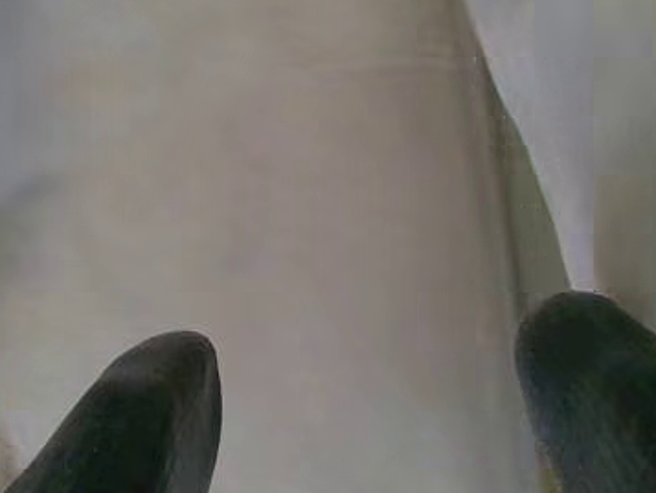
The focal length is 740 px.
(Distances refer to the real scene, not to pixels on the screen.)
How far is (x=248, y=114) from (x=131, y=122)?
0.082 m

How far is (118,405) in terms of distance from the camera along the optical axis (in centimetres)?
7.3

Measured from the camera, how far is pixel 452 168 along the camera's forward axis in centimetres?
32.7

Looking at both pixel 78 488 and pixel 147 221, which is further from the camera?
pixel 147 221

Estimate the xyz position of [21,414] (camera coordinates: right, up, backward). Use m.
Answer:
(-0.200, -0.110, -0.474)

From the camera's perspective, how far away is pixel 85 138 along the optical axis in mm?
415

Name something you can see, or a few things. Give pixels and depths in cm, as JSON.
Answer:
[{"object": "sofa seat", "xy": [265, 190], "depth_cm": 33.8}]

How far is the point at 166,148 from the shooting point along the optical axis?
37.3 centimetres

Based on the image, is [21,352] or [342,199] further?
[21,352]

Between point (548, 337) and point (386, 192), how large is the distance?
22.1cm

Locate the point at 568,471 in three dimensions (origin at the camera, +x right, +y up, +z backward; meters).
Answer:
(0.027, -0.026, -0.085)

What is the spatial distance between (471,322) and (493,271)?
0.025m

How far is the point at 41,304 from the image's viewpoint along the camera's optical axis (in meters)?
0.454

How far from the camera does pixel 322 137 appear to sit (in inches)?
12.65

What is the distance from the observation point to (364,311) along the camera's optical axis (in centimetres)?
31.8

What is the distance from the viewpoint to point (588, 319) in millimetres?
91

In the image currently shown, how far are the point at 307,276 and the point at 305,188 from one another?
1.51 inches

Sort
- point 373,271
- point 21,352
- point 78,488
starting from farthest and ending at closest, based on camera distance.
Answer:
point 21,352 > point 373,271 > point 78,488
